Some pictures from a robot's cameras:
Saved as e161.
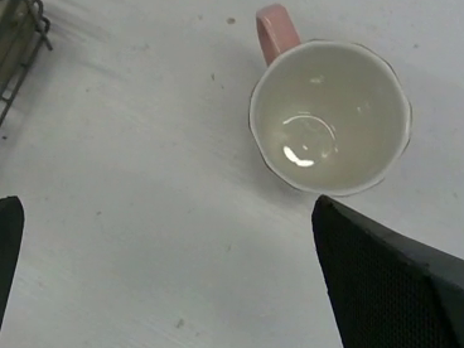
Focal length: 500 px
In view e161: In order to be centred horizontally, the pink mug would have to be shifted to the left.
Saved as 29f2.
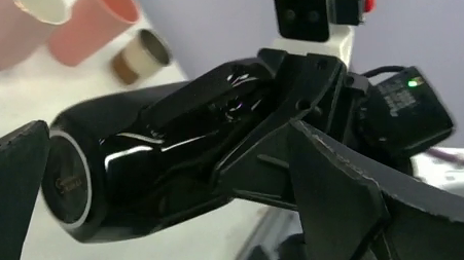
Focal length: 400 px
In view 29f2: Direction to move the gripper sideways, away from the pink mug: right.
